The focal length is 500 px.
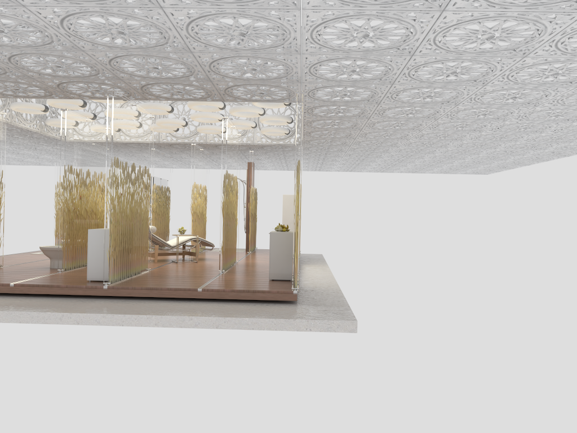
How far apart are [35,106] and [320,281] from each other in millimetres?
6618

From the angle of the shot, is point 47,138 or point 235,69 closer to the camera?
point 235,69

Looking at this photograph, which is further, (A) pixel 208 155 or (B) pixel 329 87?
(A) pixel 208 155

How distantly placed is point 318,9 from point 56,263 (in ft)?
21.0

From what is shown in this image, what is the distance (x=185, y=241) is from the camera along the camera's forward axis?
10242 mm

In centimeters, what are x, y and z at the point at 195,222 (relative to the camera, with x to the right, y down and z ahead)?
(-221, 14, 1182)

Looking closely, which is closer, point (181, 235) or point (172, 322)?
point (172, 322)

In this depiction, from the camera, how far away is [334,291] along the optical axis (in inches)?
303

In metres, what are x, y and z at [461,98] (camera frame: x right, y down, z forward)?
(2.60, -1.77, 7.51)

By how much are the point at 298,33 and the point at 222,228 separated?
164 inches

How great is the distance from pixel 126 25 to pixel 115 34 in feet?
1.14

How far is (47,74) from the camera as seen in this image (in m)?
6.66

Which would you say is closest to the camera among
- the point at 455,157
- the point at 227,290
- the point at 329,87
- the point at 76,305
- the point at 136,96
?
the point at 76,305

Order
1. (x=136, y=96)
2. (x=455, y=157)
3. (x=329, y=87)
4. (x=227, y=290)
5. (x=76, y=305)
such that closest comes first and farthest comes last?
(x=76, y=305), (x=227, y=290), (x=329, y=87), (x=136, y=96), (x=455, y=157)

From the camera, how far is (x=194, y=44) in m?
5.39

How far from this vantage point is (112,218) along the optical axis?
21.8ft

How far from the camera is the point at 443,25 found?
468cm

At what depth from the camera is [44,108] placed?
10.1 metres

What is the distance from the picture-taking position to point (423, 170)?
18.8m

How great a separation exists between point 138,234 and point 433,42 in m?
5.07

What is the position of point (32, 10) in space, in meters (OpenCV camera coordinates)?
(-2.33, -1.87, 4.54)

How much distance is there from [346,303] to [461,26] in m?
3.64

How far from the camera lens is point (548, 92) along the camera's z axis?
7004mm
